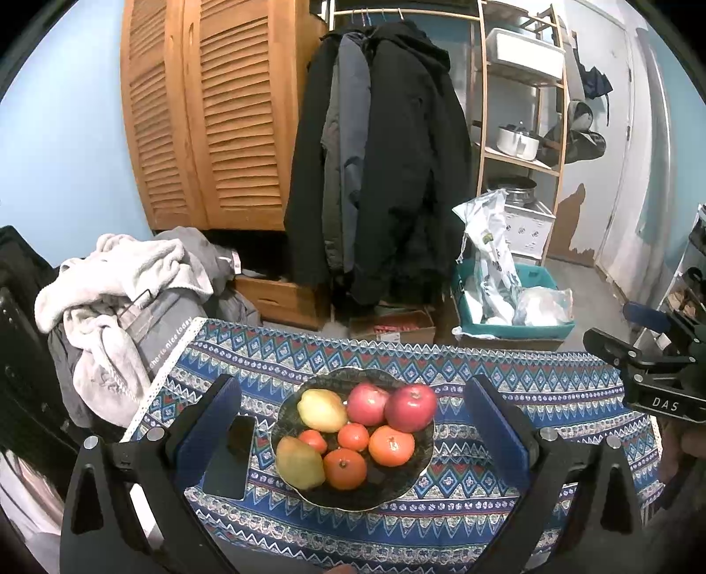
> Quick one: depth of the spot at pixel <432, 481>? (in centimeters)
31.7 centimeters
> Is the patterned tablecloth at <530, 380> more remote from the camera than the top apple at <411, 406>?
Yes
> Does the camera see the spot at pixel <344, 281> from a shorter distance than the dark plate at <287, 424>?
No
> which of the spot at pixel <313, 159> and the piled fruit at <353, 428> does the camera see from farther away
The spot at pixel <313, 159>
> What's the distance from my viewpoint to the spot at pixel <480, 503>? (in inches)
10.7 inches
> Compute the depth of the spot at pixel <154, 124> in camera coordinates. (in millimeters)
608 millimeters
